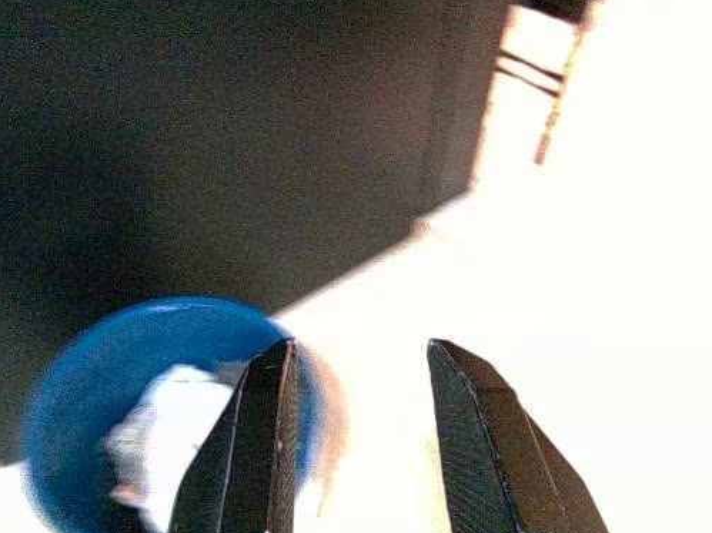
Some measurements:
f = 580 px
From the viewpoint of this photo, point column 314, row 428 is 57.6 cm away.
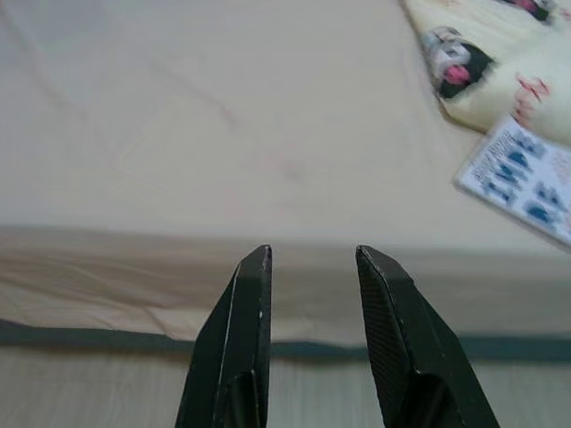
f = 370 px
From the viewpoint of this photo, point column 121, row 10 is 81.6 cm away.
